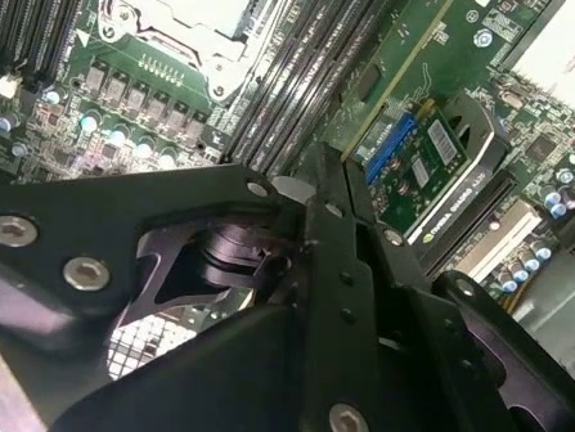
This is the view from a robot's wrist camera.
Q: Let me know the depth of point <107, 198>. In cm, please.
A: 9.0 cm
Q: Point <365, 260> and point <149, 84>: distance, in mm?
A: 165 mm
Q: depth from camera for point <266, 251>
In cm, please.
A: 11.8 cm
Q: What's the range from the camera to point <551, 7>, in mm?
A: 212 mm
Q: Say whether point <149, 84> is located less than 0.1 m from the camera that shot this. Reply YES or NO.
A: NO
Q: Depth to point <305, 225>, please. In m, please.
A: 0.119 m
